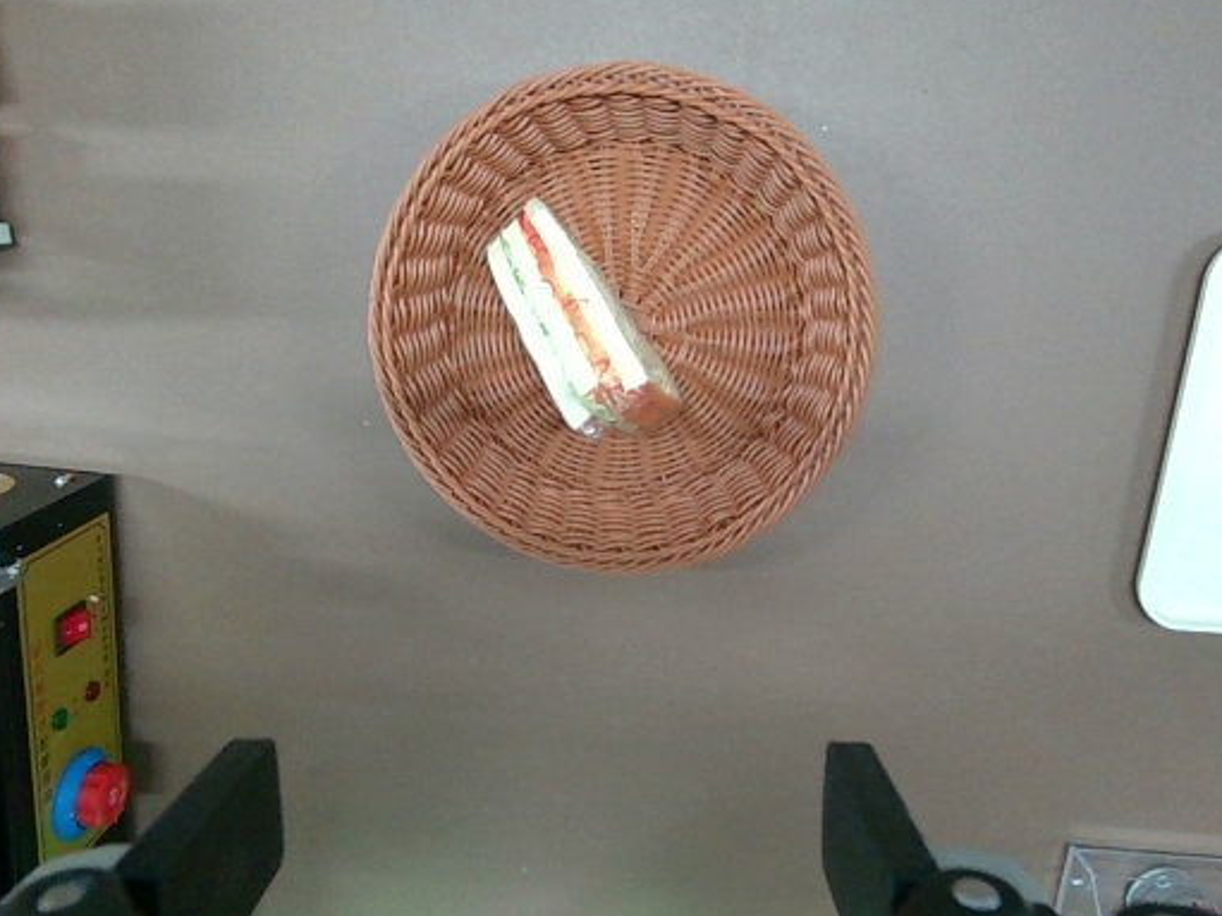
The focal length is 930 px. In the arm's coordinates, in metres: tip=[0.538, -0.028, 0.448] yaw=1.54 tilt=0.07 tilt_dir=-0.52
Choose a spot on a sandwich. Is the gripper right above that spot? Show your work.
Sandwich: pixel (582, 328)
Spot straight below the gripper: (621, 419)
Error right in the image ≈ -0.021 m
Error up in the image ≈ 0.044 m
Image right, in the arm's axes = (cos(yaw), sin(yaw)) = (cos(1.54), sin(1.54)) = (0.031, 1.000)
Image up, in the arm's axes = (-sin(yaw), cos(yaw)) = (-1.000, 0.031)
Move = error right × image right + error up × image up = -0.021 × (0.031, 1.000) + 0.044 × (-1.000, 0.031) = (-0.045, -0.020) m
Goal = tip + move = (0.538, -0.028) + (-0.045, -0.020) = (0.493, -0.048) m
Length of the move = √((-0.045)² + (-0.020)²) = 0.049 m
Lined up (within 0.02 m)? 0.049 ≥ 0.02, so no
